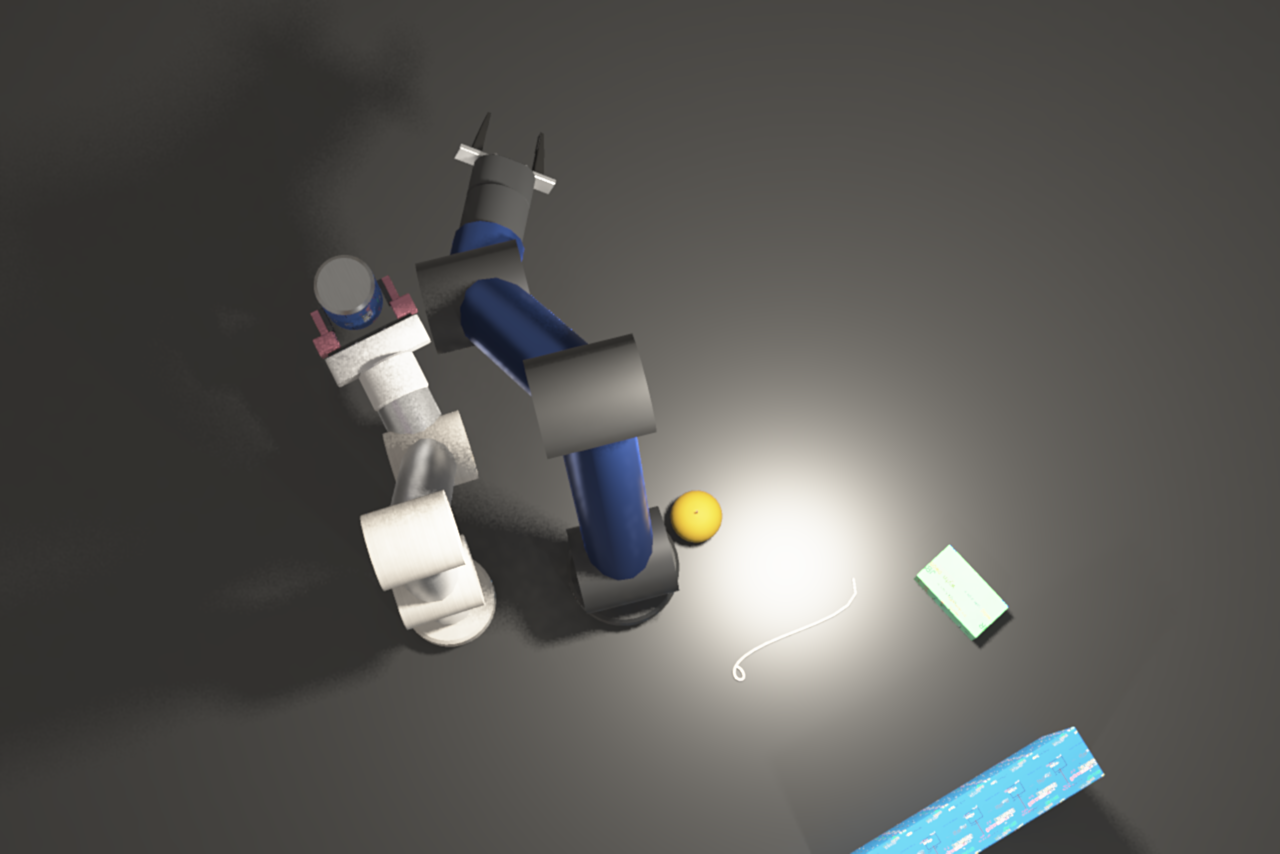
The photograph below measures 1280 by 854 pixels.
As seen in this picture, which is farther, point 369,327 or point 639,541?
point 369,327

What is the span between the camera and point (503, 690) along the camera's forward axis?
2.488 meters

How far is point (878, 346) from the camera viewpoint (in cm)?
256.4

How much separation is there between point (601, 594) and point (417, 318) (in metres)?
0.366

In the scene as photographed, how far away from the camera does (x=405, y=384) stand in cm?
238.4

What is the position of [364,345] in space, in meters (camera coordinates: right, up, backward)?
(-0.304, 0.090, -2.403)

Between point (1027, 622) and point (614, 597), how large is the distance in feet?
1.597

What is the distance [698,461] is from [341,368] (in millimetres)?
433

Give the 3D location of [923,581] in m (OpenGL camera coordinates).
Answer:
(0.322, -0.175, -2.474)

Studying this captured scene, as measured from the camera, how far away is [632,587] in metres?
2.386

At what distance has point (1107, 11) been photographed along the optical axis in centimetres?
264.4

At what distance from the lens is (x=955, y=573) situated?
2475 millimetres

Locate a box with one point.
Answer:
[960, 592]

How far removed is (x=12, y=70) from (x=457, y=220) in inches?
22.59

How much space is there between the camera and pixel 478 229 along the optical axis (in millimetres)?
2241

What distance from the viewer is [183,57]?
2.638 metres

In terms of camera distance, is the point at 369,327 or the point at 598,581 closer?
the point at 598,581
